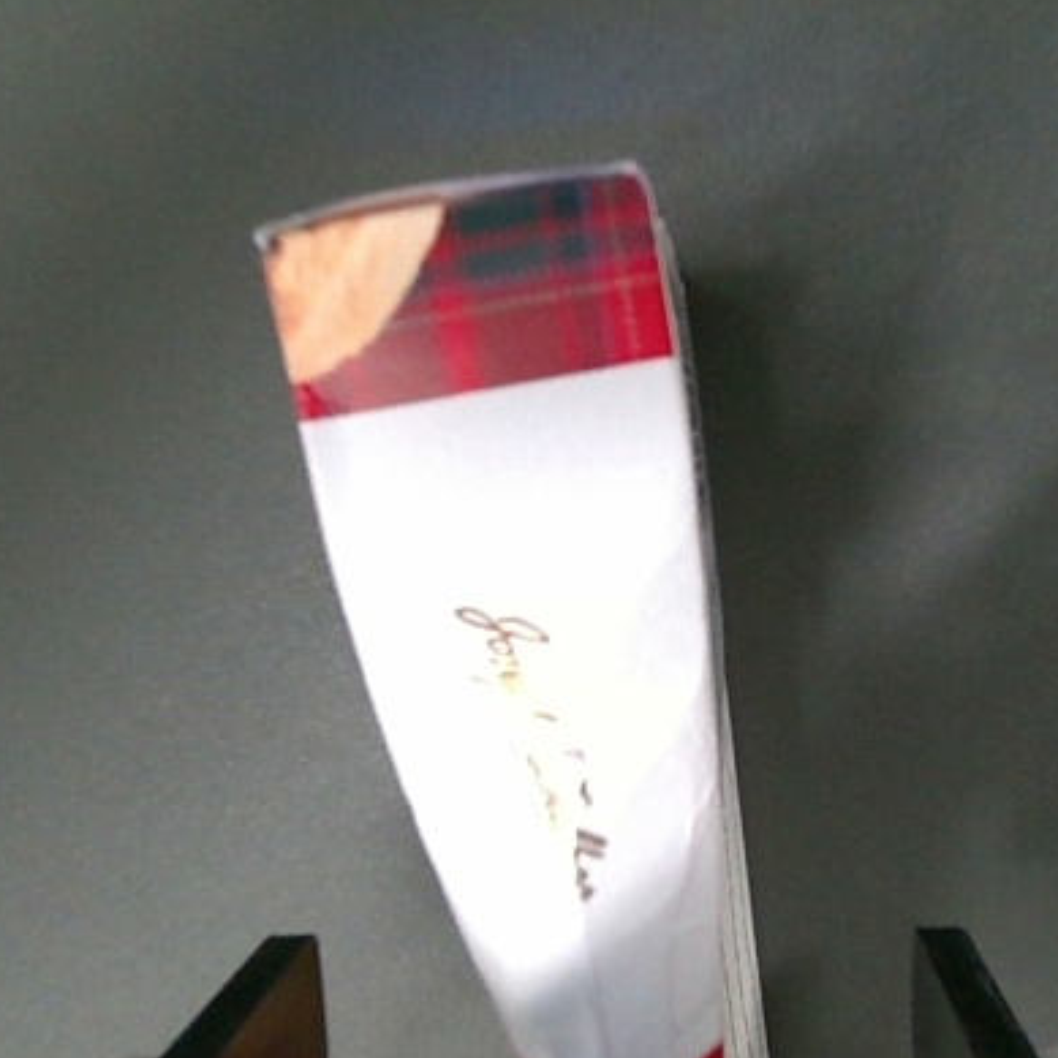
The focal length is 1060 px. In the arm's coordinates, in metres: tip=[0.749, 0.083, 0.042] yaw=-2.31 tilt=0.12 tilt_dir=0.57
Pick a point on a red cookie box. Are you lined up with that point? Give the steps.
Red cookie box: at (531, 749)
Where the gripper would land: (609, 939)
Offset right in the image ≈ 0.006 m (measured parallel to the ground, though from here the point appears left of the landing spot)
Offset up in the image ≈ 0.047 m
Image right, in the arm's axes = (cos(yaw), sin(yaw)) = (cos(-2.31), sin(-2.31)) = (-0.674, -0.739)
Image up, in the arm's axes = (-sin(yaw), cos(yaw)) = (0.739, -0.674)
Move = offset right × image right + offset up × image up = 0.006 × (-0.674, -0.739) + 0.047 × (0.739, -0.674) = (0.031, -0.036) m
New position = tip + move = (0.749, 0.083) + (0.031, -0.036) = (0.780, 0.047) m
Distance to move = √(0.031² + (-0.036)²) = 0.048 m
Lined up (within 0.02 m)? 0.048 ≥ 0.02, so no
